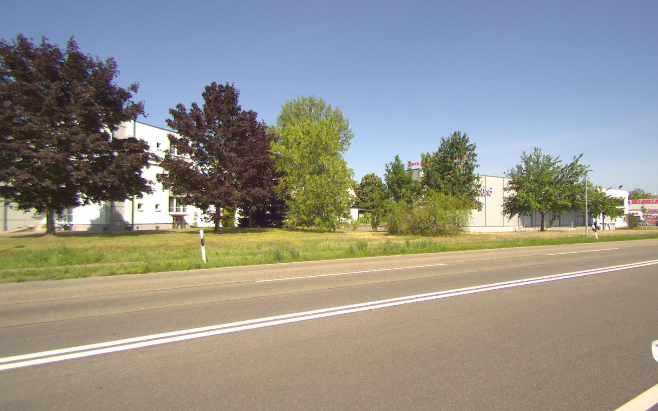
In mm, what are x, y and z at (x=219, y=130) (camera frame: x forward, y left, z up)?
(22704, 7142, 4693)

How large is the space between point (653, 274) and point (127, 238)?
66.0 ft

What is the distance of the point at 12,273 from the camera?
8.47 metres

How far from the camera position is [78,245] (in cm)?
1497

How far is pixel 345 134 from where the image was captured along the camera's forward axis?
1907 inches

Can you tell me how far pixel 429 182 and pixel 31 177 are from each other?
27.4 metres

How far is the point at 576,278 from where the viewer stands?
295 inches

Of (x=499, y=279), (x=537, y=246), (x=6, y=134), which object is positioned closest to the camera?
(x=499, y=279)

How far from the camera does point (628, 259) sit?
10.5 meters

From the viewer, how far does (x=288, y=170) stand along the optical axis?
27268 mm

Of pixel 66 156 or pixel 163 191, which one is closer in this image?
pixel 66 156

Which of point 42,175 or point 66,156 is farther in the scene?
point 66,156

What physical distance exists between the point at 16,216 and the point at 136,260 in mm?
28489

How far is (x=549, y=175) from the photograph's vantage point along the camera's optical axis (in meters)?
33.9

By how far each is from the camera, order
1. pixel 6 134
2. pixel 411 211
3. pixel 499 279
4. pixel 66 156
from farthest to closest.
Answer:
1. pixel 411 211
2. pixel 66 156
3. pixel 6 134
4. pixel 499 279

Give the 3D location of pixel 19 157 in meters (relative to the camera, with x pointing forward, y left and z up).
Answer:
(19.13, 16.95, 2.55)

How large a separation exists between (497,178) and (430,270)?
58607 millimetres

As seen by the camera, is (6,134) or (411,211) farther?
(411,211)

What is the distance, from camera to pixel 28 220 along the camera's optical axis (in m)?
30.6

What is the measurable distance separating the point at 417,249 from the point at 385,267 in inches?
227

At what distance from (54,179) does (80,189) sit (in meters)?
4.71

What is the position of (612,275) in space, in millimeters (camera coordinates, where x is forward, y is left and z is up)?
(7871, -6555, -1547)

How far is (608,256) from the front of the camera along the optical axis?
1134 centimetres
